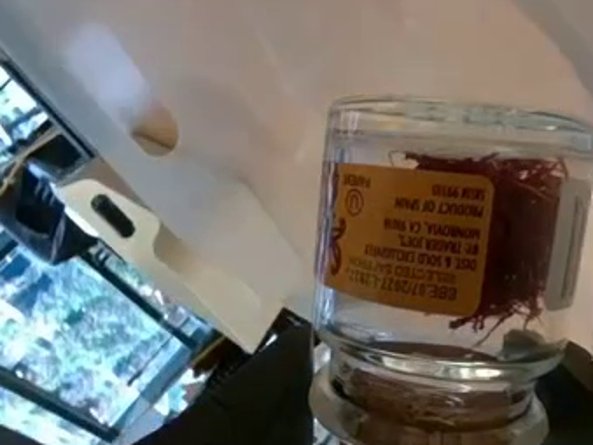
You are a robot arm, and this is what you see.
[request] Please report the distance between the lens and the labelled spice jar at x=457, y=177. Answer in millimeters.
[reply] 69 mm
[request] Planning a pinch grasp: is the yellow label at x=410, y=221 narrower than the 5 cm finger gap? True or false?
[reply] True
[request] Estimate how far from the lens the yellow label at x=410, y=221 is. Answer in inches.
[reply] 2.8 in
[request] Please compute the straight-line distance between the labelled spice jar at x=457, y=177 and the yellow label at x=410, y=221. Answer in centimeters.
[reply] 0.8 cm
